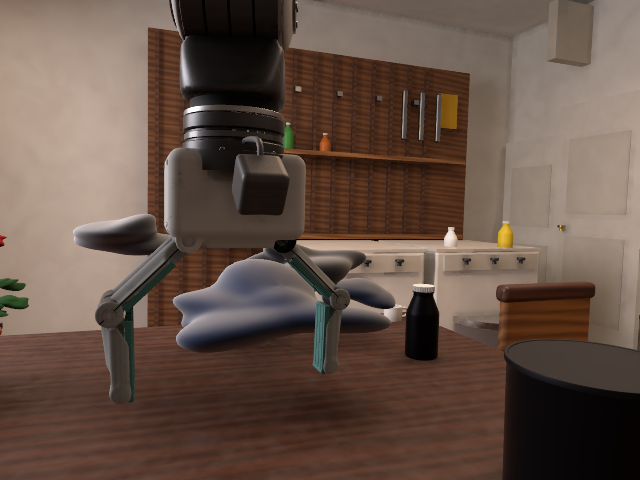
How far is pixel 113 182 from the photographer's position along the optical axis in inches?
155.51

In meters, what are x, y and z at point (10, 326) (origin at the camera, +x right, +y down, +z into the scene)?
(-2.403, 0.672, 3.765)

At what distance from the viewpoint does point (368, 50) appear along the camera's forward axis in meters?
4.650

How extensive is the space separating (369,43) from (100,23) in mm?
2362

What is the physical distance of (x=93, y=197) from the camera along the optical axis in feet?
12.815

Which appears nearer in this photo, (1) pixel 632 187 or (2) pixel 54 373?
(2) pixel 54 373

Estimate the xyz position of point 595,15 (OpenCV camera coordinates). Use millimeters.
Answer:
(2431, -1981, 4278)

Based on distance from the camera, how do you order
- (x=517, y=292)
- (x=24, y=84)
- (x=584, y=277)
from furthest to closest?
(x=584, y=277)
(x=24, y=84)
(x=517, y=292)

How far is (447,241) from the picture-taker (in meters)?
3.310

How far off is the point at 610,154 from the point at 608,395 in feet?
13.383

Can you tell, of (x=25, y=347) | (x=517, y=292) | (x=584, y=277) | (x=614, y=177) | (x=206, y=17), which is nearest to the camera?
(x=206, y=17)

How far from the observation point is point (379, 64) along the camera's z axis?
4.373 m

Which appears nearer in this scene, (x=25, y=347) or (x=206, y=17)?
(x=206, y=17)

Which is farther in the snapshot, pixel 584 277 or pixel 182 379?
pixel 584 277

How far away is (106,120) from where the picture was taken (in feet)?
12.796

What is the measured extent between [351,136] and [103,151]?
2.075m

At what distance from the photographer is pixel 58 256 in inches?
151.49

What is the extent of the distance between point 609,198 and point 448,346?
322.5 centimetres

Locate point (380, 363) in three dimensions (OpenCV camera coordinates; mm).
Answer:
(176, 360, 1413)

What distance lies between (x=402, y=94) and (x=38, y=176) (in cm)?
311.2

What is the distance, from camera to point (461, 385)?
1.249 metres

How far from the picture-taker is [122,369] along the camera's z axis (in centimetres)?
27.5

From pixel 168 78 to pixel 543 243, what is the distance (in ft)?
12.189
